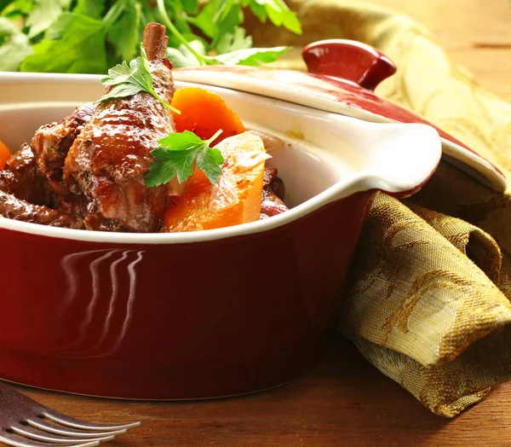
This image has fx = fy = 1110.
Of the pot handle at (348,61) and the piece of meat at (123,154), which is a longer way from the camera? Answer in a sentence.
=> For the pot handle at (348,61) versus the piece of meat at (123,154), the deeper object is the pot handle.
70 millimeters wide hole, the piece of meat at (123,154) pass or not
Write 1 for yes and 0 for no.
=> 1
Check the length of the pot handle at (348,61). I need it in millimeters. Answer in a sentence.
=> The length of the pot handle at (348,61) is about 49 millimeters.
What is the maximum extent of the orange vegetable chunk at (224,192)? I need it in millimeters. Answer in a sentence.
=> The real-world length of the orange vegetable chunk at (224,192) comes to approximately 53 millimeters.
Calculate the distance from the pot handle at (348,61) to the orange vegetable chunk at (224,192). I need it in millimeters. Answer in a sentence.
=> The direct distance between the pot handle at (348,61) and the orange vegetable chunk at (224,192) works out to 153 millimeters.
